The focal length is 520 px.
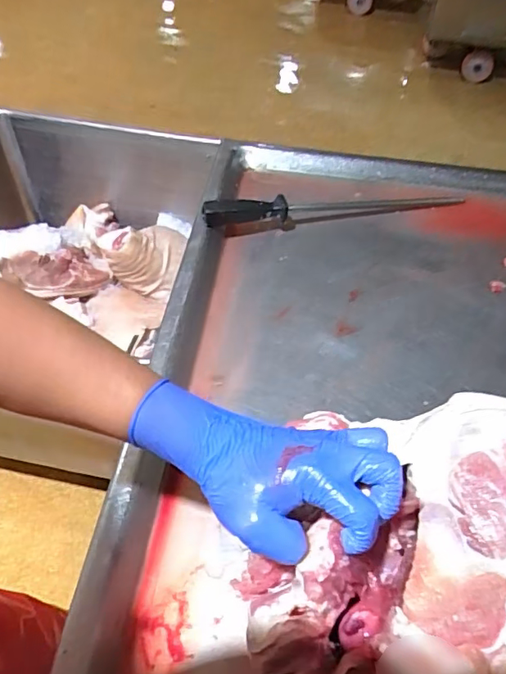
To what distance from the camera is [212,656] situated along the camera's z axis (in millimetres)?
426

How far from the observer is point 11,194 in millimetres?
1395

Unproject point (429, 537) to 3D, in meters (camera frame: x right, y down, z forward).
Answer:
(0.113, 0.128, 0.335)

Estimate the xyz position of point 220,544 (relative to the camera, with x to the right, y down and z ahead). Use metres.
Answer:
(-0.030, 0.192, 0.487)

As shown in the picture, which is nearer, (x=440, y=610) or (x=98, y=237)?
(x=440, y=610)

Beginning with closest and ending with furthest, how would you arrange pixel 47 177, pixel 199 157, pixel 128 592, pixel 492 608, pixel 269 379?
pixel 492 608, pixel 128 592, pixel 269 379, pixel 199 157, pixel 47 177

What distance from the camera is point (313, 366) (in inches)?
24.16

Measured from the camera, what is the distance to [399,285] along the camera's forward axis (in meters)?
0.694

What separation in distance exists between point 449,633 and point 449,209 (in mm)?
649

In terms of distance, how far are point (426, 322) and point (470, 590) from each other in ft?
1.292

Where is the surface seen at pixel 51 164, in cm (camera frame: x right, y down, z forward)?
(-49.6, -42.5, 128.9)

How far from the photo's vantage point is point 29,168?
1.319 m

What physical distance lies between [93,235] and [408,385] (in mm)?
942

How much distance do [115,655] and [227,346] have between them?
12.78 inches

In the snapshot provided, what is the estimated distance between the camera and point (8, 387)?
33.2 cm

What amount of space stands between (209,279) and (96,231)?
73.5 centimetres

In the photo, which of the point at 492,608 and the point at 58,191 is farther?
the point at 58,191

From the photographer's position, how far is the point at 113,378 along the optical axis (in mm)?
344

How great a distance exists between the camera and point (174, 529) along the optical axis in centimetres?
49.2

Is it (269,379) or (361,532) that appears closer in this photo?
(361,532)

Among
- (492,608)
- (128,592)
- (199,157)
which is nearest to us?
(492,608)

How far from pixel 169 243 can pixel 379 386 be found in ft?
2.762

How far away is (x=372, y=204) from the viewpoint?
2.615ft
